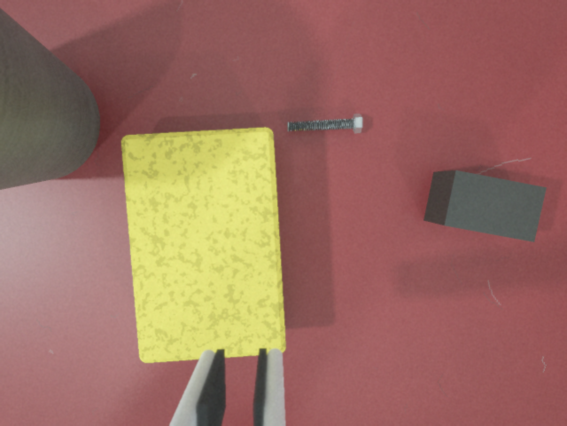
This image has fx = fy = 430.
- Straight-line distance, the sponge seen at (204, 242) to the block seen at (485, 204)? Give it in inches. Leave out the unit.
= 4.7
- Does the camera see the sponge seen at (204, 242) at a greater distance than the spot at pixel (547, 124)?
= no
- If you stretched a string from the spot at pixel (521, 174) straight to the bolt seen at (329, 124), how long would it be? Give it in inches. Leave out the unit.
= 3.8
- Can you measure the spot at pixel (124, 383) to the spot at pixel (127, 131)? Give it in inches. Leave out the unit.
= 4.8
- Report the depth value at the bolt seen at (329, 124). Give it in inches. Leave out the unit.
= 7.7
- What is the distance between the spot at pixel (547, 124) and the spot at pixel (403, 231), measured point to point? Give it in inches. Leave out the unit.
= 3.4
